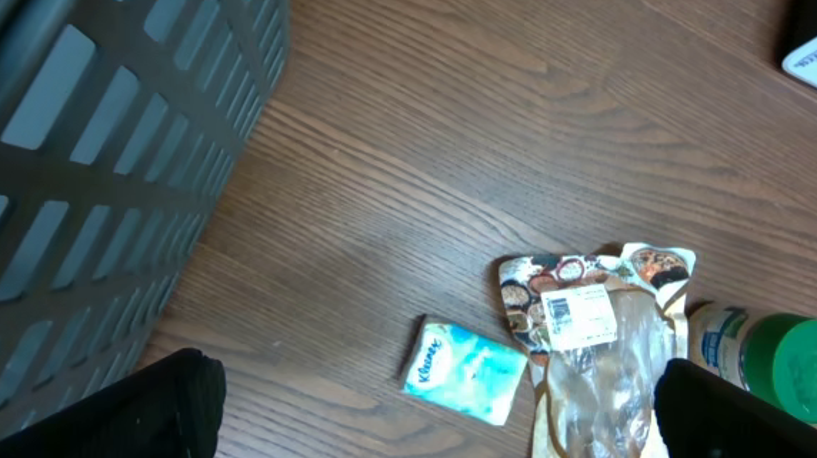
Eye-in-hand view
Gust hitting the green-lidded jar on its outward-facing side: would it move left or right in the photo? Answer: left
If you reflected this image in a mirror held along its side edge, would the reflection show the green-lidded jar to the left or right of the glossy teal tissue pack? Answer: left
